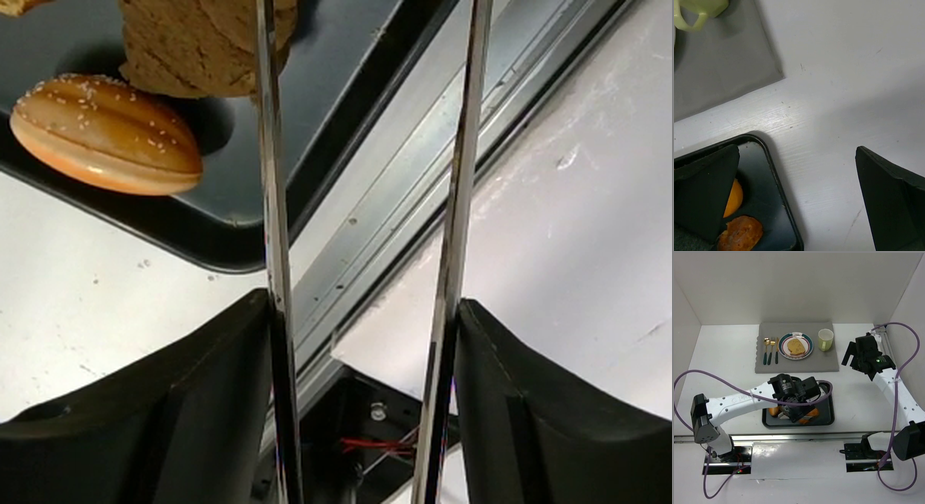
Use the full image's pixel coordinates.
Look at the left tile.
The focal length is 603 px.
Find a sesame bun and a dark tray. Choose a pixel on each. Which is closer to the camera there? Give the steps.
Sesame bun: pixel (104, 137), depth ≈ 25.3 cm
Dark tray: pixel (226, 245), depth ≈ 32.8 cm
Depths: 25.3 < 32.8
Answer: sesame bun
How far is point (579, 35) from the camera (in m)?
0.269
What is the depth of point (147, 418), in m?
0.073
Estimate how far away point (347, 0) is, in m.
0.258
